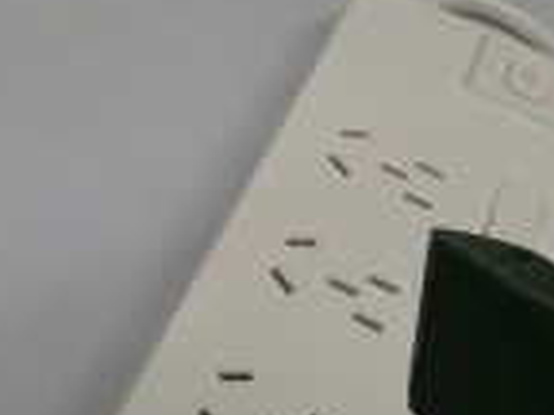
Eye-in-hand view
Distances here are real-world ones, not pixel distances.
> Measure the straight-line distance from point (505, 63) to point (359, 209). Reply in plain English.
Roughly 7.9cm.
> For point (313, 282) and point (502, 382), whose distance to the camera is larger? Reply in plain English.
That's point (313, 282).
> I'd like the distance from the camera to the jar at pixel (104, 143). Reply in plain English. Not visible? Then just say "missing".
missing
> Where in the image can you see a power strip? Not visible? Then just say "missing".
(348, 340)
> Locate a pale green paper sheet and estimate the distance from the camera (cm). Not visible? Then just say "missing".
missing
